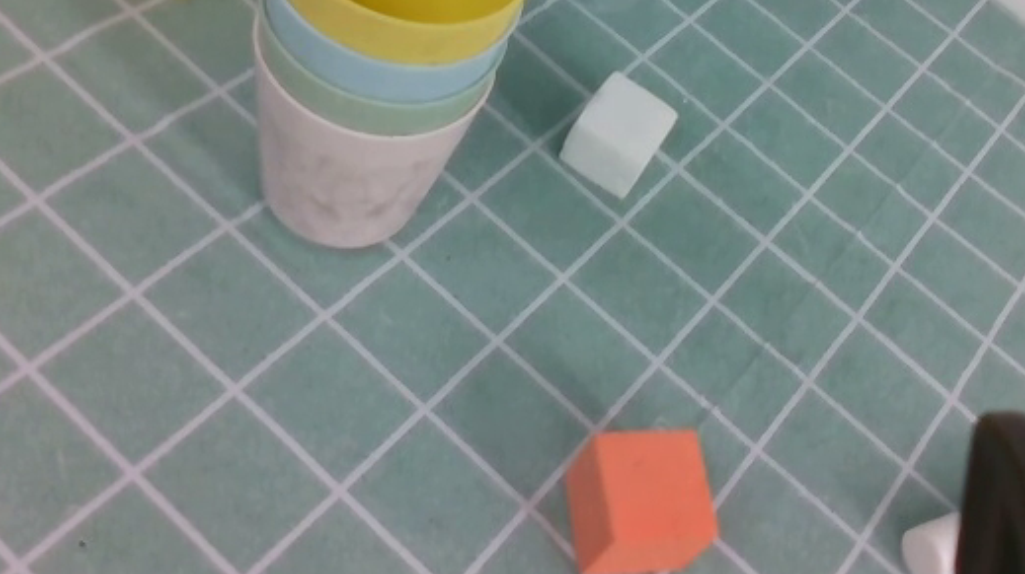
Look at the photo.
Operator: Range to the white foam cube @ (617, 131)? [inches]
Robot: About 19.1 in.
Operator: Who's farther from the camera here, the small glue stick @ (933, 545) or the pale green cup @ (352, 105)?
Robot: The small glue stick.
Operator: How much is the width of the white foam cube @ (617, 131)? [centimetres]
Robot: About 3.4 cm.
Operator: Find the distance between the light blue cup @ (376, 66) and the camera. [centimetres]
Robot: About 35.0 cm.
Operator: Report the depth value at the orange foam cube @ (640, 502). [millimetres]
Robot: About 391 mm.
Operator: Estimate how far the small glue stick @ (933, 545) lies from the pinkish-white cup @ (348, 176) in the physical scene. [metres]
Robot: About 0.254 m.
